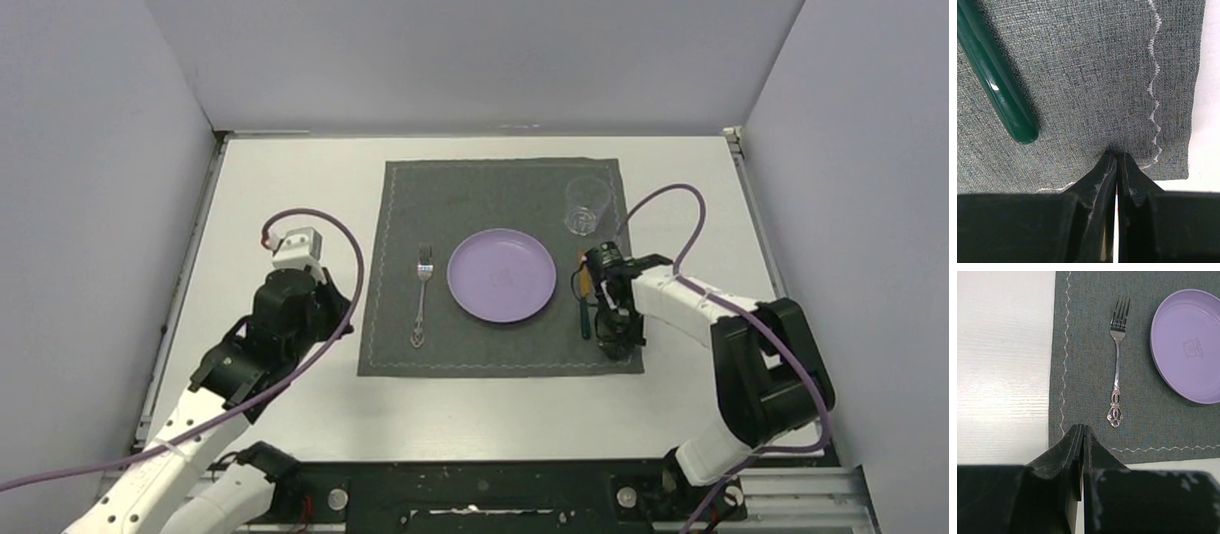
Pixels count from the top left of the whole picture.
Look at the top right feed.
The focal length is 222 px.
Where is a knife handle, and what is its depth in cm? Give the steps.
Position in the image: (989, 69)
Edges: (976, 74), (1004, 59)
Size in pixels = √((1004 − 976)² + (74 − 59)²) = 32 px
Real size ≈ 1.4 cm
Distance = focal length × real size / size in pixels = 222 × 1.4 / 32 = 9.7 cm
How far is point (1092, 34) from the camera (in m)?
0.100
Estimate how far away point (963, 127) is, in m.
0.121
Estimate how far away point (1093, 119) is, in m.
0.130
